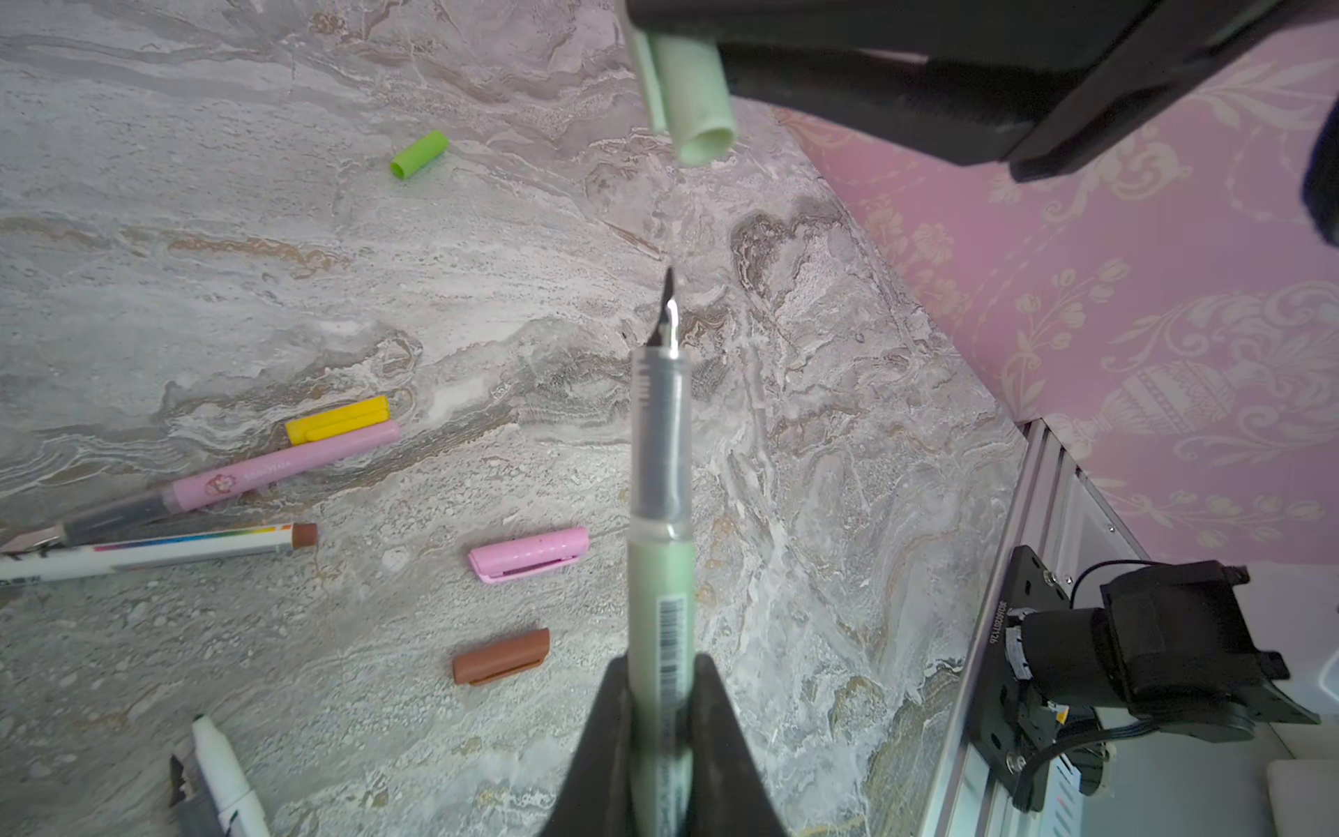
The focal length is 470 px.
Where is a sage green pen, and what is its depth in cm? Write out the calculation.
Position in the image: (662, 553)
Endpoints: (628, 552), (695, 553)
Size in the image = sqrt((695 - 628)^2 + (553 - 552)^2) = 67 px
Actual size: about 1.1 cm
Depth = focal length * actual size / size in the image = 470 * 1.1 / 67 = 7.7 cm
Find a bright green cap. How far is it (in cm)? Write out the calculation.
Position in the image: (429, 146)
Endpoints: (392, 173), (445, 136)
Size in the image = sqrt((445 - 392)^2 + (173 - 136)^2) = 65 px
Actual size: about 4.2 cm
Depth = focal length * actual size / size in the image = 470 * 4.2 / 65 = 30.4 cm
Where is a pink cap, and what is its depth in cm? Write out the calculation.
Position in the image: (513, 559)
Endpoints: (473, 568), (588, 544)
Size in the image = sqrt((588 - 473)^2 + (568 - 544)^2) = 117 px
Actual size: about 5.6 cm
Depth = focal length * actual size / size in the image = 470 * 5.6 / 117 = 22.5 cm
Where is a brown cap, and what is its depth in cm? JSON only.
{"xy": [499, 660], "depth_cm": 21.1}
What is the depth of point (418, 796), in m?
0.188
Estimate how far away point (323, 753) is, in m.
0.181
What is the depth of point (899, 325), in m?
0.514
